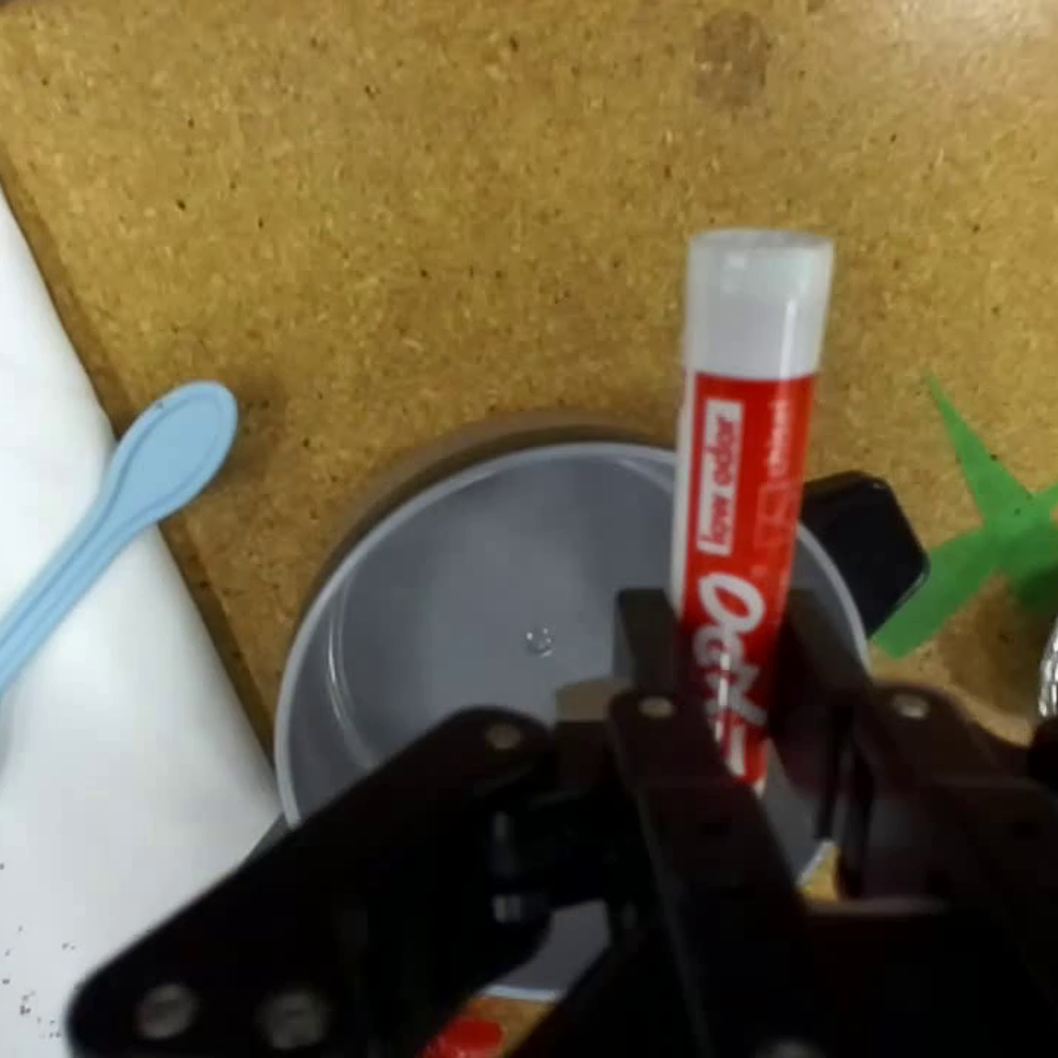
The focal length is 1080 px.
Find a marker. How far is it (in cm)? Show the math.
Location: (750, 426)
Edge pixels: (675, 501), (798, 513)
Apparent span = √((798 − 675)² + (513 − 501)²) = 124 px
Physical span ≈ 1.7 cm
Distance = focal length × physical span ÷ apparent span = 1080 × 1.7 ÷ 124 = 14.8 cm
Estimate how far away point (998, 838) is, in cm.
9.6
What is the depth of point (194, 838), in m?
0.269
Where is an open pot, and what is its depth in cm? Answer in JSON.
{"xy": [473, 588], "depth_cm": 26.7}
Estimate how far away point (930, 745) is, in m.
0.120
